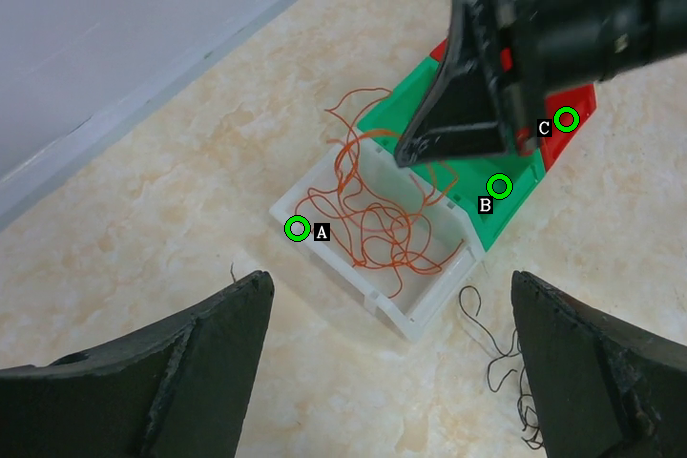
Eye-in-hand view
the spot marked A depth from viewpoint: 0.374 m
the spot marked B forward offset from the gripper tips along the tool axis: 0.270 m
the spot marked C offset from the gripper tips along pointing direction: 0.318 m
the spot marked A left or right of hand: left
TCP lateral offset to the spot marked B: right: 0.128 m
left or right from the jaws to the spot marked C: right
